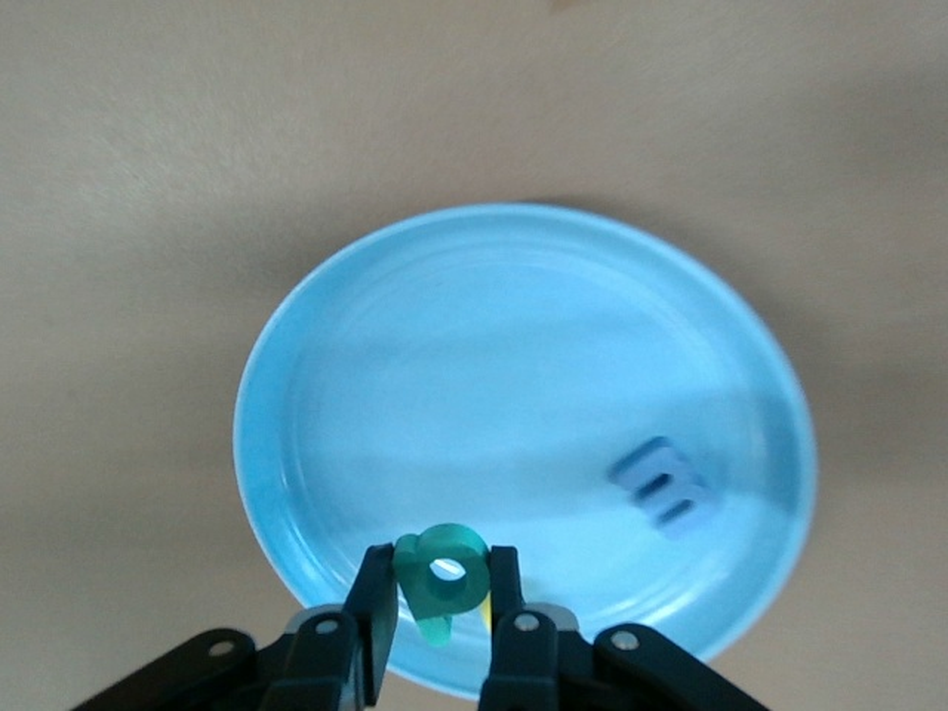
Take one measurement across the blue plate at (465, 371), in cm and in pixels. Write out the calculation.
Actual size ≈ 18.6 cm
Edges: (241, 381), (814, 457)
Size in the image = √((814 − 241)² + (457 − 381)²) = 578 px
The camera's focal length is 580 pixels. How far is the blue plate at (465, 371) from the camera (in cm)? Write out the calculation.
Distance = focal length × actual size ÷ size in the image = 580 × 18.6 ÷ 578 = 18.7 cm
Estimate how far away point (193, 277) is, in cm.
21.2
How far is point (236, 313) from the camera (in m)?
0.215
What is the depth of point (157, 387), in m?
0.232
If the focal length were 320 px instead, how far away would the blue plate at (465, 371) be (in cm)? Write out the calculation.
Distance = focal length × actual size ÷ size in the image = 320 × 18.6 ÷ 578 = 10.3 cm
